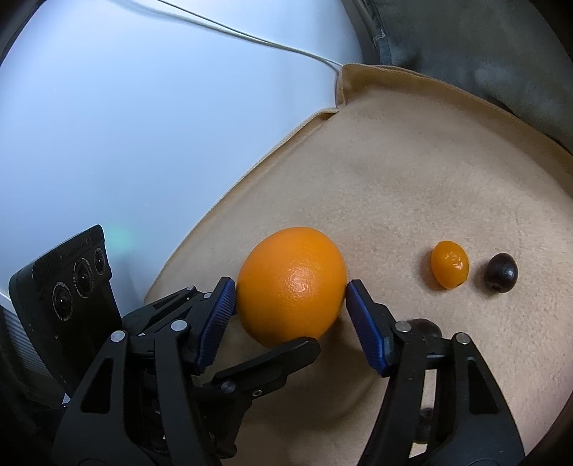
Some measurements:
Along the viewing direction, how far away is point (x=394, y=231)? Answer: The camera sees point (x=394, y=231) at a depth of 5.4 inches.
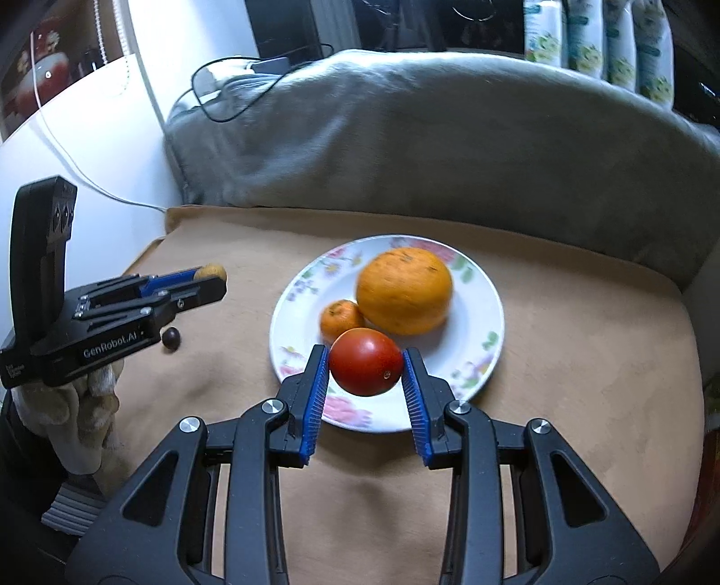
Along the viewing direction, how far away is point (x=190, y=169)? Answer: The camera sees point (x=190, y=169) at a depth of 16.1 inches.
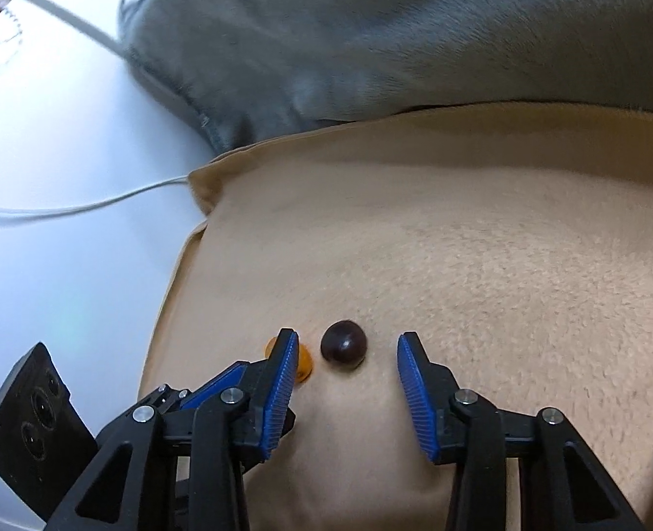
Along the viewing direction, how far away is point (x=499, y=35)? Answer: The camera sees point (x=499, y=35) at a depth of 2.8 inches.
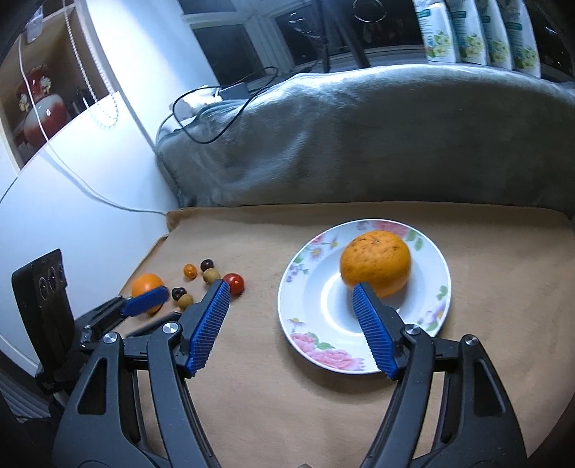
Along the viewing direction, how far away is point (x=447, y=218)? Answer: The camera sees point (x=447, y=218) at a depth of 9.1 inches.
